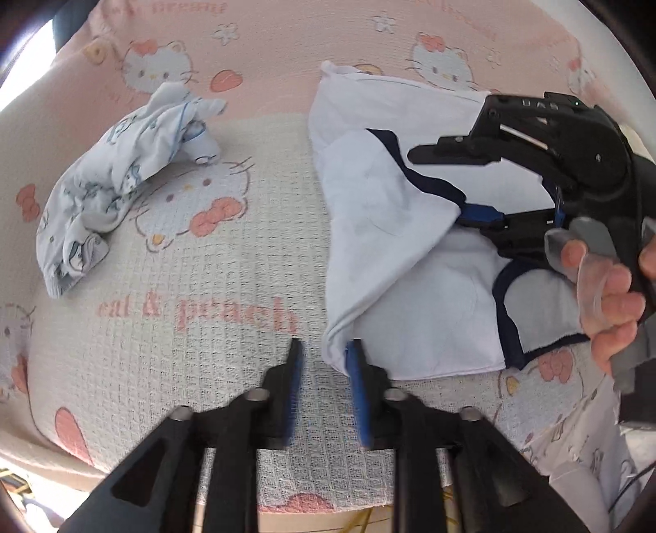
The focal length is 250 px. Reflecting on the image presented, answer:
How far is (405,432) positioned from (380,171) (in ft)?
0.573

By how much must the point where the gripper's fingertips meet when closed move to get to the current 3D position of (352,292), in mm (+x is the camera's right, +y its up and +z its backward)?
(17, 25, -15)

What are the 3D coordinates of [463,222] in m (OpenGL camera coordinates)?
(0.109, 0.042, -0.172)

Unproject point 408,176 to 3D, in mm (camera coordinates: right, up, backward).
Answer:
(67, 78, -180)

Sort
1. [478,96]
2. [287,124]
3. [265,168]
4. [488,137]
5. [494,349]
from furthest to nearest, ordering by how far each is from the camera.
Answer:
[478,96]
[287,124]
[265,168]
[494,349]
[488,137]

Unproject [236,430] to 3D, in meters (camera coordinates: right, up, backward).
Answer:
(-0.026, -0.047, -0.063)

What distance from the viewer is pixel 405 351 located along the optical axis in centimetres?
14.2

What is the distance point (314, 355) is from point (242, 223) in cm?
12.3

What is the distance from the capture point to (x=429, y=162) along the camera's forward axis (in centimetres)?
15.2

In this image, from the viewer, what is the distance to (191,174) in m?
0.238

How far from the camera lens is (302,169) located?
9.28 inches

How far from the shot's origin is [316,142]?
0.804ft

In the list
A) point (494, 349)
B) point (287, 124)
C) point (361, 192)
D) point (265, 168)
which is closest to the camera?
point (494, 349)

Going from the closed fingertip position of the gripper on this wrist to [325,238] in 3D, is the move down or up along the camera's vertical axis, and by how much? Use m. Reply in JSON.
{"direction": "up", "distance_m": 0.063}

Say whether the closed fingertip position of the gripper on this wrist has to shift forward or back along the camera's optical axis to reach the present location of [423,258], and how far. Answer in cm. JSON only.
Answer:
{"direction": "forward", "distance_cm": 3.6}

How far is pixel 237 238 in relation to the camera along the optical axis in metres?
0.194

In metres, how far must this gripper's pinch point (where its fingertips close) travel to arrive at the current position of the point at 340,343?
0.013

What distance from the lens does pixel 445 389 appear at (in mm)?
138

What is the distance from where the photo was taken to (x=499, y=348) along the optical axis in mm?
139

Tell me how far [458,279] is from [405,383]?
81mm

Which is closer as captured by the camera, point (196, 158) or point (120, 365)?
point (120, 365)

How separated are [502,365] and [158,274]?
274mm

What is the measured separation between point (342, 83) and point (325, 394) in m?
0.424

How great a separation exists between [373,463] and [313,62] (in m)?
0.597

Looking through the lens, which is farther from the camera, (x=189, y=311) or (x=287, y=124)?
(x=287, y=124)

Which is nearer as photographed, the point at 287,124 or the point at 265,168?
the point at 265,168

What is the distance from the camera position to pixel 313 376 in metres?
0.145
